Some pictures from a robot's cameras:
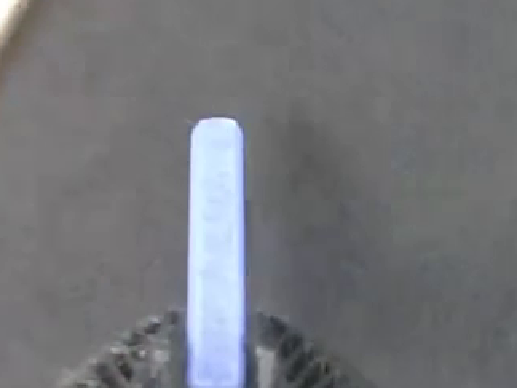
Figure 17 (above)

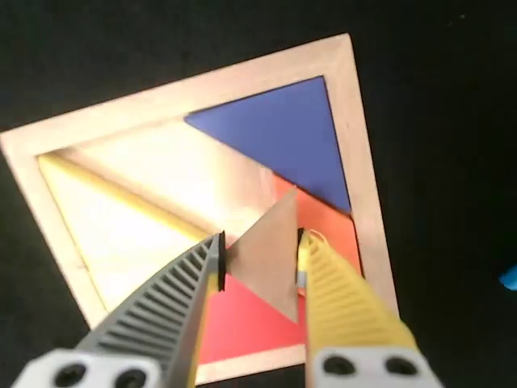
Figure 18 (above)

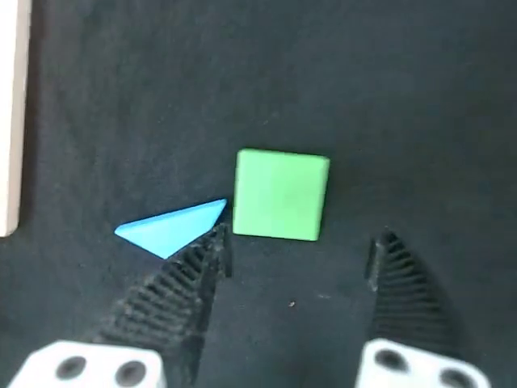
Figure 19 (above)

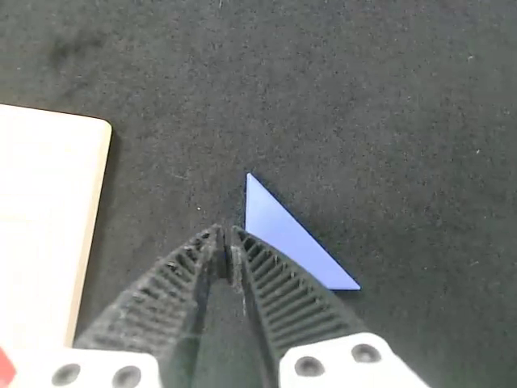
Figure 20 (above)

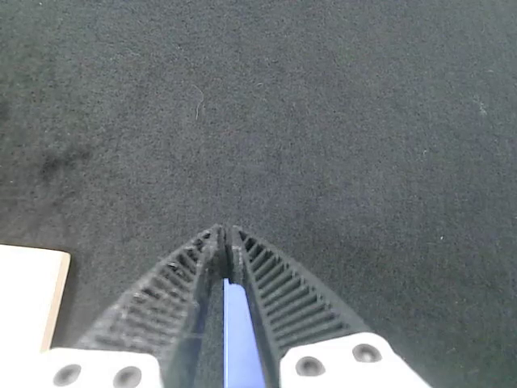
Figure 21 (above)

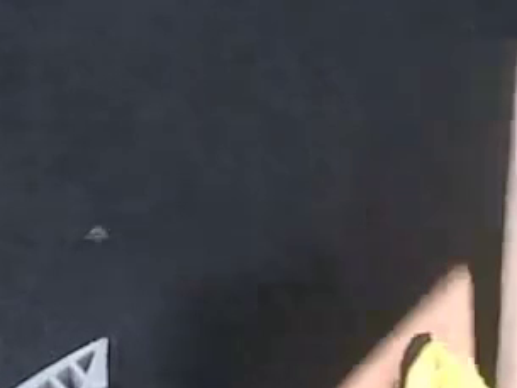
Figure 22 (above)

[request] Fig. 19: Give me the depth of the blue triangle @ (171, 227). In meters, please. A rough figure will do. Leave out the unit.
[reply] 0.15
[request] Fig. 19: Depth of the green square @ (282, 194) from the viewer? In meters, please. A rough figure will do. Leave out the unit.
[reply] 0.15
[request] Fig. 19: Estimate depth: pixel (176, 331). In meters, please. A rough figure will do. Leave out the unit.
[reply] 0.08
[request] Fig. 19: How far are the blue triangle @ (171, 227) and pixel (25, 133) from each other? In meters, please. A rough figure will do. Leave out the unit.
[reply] 0.07
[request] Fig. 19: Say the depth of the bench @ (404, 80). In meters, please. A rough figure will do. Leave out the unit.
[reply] 0.15
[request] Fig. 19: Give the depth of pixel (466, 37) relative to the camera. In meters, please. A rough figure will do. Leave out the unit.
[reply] 0.14
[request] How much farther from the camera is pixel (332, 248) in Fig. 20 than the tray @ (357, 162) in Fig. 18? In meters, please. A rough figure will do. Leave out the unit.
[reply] 0.03
